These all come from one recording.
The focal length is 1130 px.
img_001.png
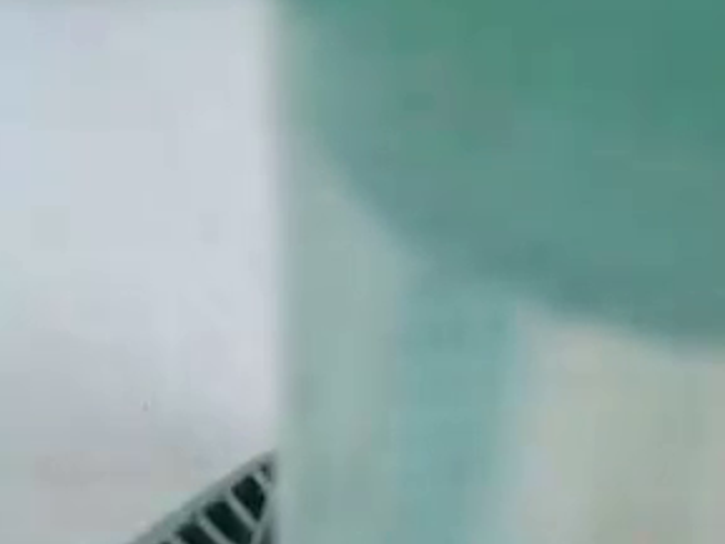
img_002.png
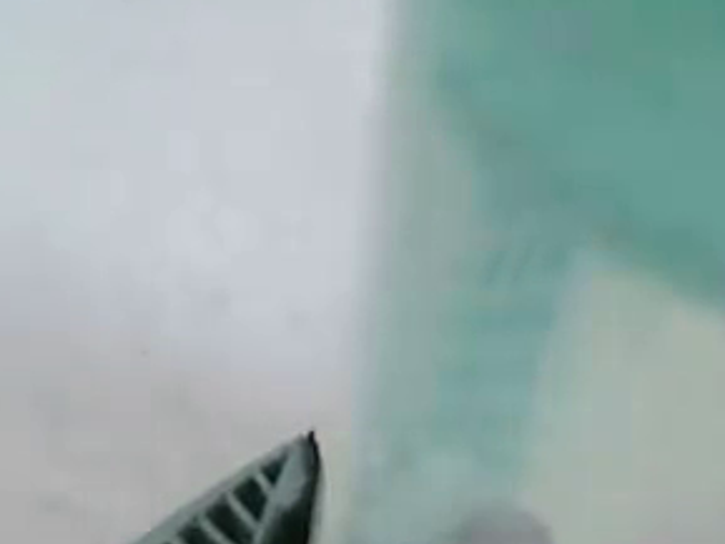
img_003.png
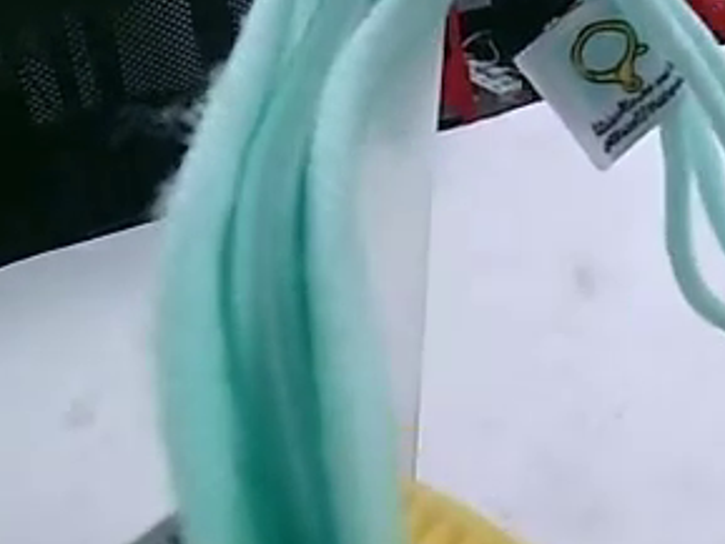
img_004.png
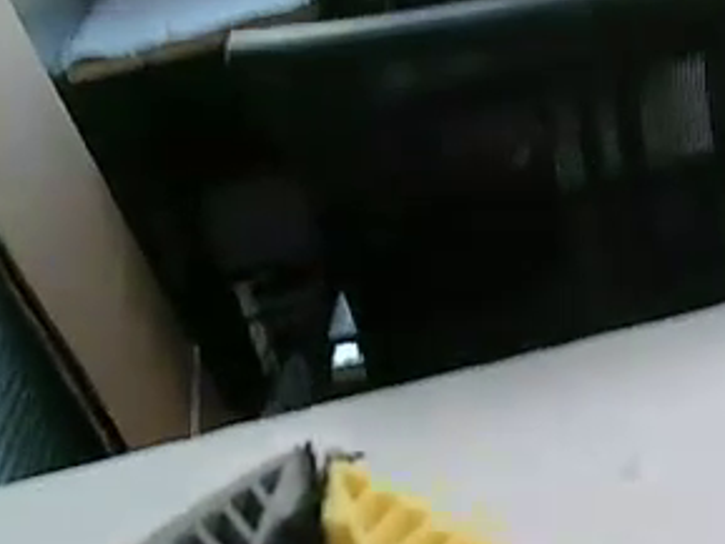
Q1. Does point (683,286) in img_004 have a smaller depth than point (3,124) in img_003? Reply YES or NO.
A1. NO

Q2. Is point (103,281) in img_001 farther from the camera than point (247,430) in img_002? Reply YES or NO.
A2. YES

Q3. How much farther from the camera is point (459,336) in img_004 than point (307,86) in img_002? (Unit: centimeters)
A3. 49.7

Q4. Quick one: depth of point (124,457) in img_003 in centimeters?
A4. 39.0

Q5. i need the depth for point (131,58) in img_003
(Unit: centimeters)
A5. 62.5

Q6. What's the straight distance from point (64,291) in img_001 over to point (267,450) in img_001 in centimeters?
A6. 8.4

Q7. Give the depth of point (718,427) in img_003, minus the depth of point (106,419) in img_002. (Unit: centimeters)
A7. 9.5

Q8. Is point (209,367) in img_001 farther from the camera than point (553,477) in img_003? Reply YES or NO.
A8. NO

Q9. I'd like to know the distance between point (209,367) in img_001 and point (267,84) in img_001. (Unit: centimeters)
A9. 11.9

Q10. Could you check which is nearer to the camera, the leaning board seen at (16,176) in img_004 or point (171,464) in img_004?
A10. point (171,464) in img_004

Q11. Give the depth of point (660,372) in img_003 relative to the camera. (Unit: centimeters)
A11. 39.2

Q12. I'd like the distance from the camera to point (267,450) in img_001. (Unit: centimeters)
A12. 27.7

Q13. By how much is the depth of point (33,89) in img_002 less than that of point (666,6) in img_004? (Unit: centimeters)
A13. 29.3

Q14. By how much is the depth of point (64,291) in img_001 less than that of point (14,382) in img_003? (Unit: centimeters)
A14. 11.1

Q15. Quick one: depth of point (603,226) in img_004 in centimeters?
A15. 78.1

